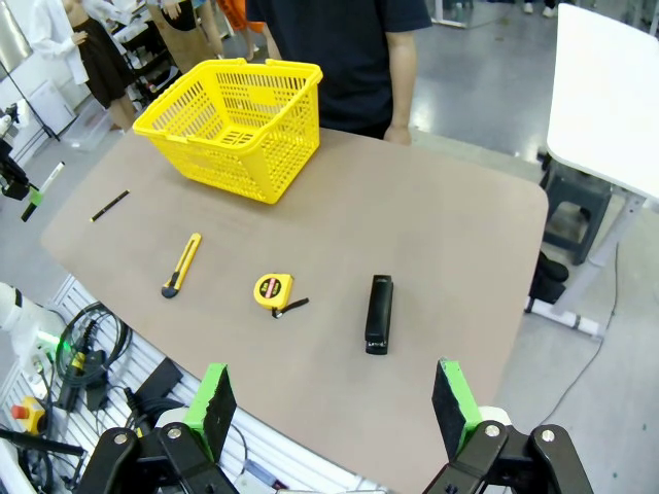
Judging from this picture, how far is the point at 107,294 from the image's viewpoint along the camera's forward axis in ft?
2.308

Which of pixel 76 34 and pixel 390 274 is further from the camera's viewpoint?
pixel 76 34

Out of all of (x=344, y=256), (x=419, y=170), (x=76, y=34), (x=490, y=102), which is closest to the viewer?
(x=344, y=256)

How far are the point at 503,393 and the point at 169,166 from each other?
1385 mm

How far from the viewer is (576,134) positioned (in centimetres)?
72.7

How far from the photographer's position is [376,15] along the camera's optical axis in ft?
2.367

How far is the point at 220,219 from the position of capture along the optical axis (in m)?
0.745

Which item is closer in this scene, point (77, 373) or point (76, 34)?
point (77, 373)

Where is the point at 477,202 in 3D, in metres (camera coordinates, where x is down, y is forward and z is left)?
(-0.102, 0.649, -0.271)

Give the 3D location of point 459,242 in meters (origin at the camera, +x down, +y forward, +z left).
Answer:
(-0.026, 0.615, -0.222)

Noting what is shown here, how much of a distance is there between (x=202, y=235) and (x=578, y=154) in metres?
0.842

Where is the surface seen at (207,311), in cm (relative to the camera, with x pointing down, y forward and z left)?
(9.5, 63.6, 21.7)

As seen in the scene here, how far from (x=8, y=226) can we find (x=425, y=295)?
11.928 feet

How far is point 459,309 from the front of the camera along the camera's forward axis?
0.554 meters

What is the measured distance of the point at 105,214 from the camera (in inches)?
33.38

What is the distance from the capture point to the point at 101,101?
1.928 meters

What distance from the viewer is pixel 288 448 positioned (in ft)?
2.041

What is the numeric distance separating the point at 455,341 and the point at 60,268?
98.61 inches

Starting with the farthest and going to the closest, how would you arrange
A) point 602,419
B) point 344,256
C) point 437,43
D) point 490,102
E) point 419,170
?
point 437,43
point 490,102
point 602,419
point 419,170
point 344,256

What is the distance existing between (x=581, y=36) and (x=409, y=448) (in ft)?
4.754

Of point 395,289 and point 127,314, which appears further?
point 127,314

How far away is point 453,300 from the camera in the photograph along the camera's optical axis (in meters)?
0.563

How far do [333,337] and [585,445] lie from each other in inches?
50.04
